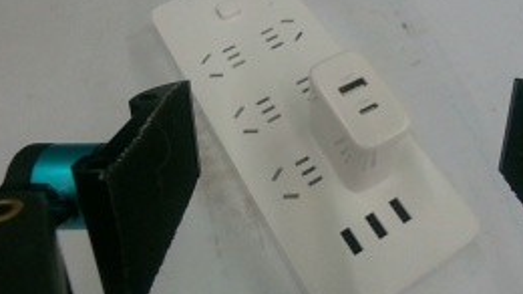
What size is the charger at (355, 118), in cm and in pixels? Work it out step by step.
Physical size ≈ 6.1 cm
Endpoints: (321, 63), (390, 173)
Apparent size = sqrt((390 - 321)^2 + (173 - 63)^2) = 130 px
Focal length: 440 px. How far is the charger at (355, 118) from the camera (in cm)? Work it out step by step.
Distance = focal length * physical size / apparent size = 440 * 6.1 / 130 = 20.6 cm
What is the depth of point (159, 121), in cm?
9.1
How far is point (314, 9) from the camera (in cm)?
31.0
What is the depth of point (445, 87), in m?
0.28
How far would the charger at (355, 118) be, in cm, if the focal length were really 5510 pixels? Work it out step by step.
Distance = focal length * physical size / apparent size = 5510 * 6.1 / 130 = 258.5 cm
